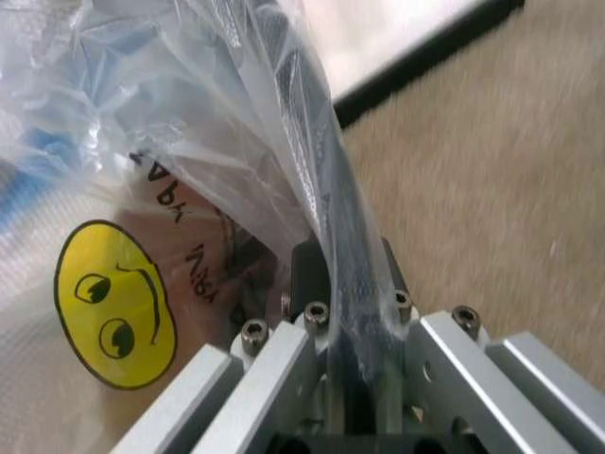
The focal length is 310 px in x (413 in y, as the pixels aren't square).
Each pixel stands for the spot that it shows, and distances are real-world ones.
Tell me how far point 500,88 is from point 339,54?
24.8cm

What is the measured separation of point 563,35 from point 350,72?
0.321 m

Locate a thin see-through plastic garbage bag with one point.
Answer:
[142, 189]

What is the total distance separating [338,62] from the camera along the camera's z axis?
1.555ft

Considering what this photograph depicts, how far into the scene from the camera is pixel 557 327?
0.319 metres

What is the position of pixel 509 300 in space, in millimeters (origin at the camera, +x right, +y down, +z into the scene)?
(240, 60, 346)

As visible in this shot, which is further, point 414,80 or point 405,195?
point 414,80

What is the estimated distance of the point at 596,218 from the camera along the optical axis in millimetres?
345

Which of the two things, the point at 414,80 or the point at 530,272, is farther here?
the point at 414,80

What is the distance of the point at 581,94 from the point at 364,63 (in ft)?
0.970

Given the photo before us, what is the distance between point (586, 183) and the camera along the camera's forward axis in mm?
364

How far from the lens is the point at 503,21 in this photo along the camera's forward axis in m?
0.507

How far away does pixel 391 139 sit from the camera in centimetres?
50.0

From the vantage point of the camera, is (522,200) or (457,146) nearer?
(522,200)

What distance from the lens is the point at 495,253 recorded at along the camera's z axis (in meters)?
0.373

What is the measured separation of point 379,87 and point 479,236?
247 millimetres

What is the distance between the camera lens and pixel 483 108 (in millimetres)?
459

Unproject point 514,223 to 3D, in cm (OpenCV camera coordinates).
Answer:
(26.8, -0.6, 37.8)
